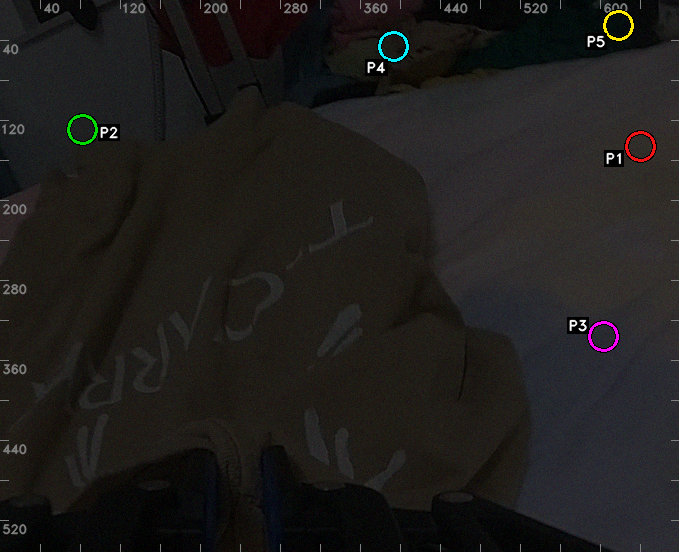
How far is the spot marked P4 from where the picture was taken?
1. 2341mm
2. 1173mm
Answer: 2
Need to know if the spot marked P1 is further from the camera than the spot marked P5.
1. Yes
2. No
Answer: 2
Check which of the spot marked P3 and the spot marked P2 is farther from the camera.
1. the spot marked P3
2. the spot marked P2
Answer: 2
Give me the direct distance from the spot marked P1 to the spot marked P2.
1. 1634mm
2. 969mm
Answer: 1
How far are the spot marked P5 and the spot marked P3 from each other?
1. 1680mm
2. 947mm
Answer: 2
